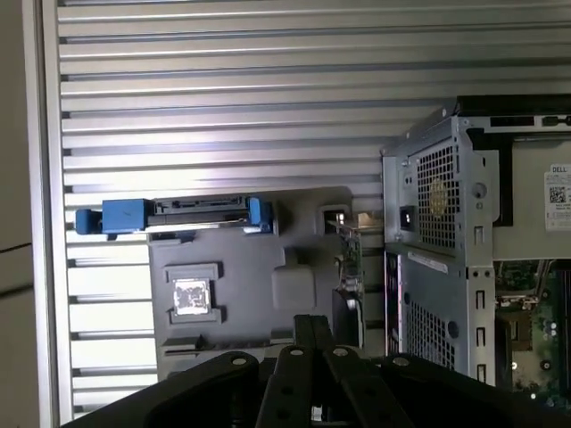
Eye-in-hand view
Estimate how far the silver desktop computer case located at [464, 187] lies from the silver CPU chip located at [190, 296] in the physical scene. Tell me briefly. About 0.27 m.
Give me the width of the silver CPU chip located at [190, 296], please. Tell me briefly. Close to 0.04 m.
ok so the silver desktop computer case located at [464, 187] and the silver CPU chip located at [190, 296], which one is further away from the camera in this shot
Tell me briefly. I'd go with the silver CPU chip.
